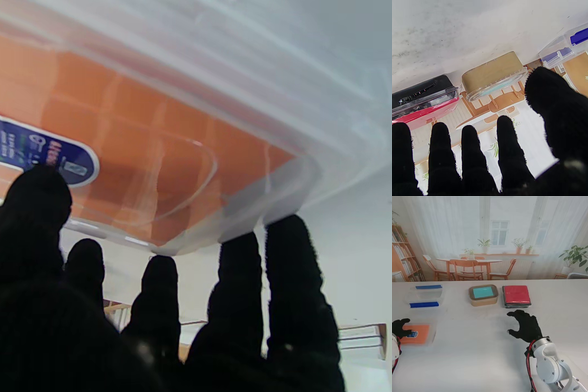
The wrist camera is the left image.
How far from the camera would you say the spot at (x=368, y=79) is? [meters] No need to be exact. I'd say 0.09 m.
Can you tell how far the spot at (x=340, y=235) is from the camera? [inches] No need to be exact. Somewhere near 6 in.
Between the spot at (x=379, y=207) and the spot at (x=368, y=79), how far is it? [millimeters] Best guess: 70 mm.
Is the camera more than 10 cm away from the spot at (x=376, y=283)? yes
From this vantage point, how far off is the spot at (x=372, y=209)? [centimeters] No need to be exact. The camera is 14 cm from the spot at (x=372, y=209).
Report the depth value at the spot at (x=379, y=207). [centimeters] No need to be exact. Around 14 cm.
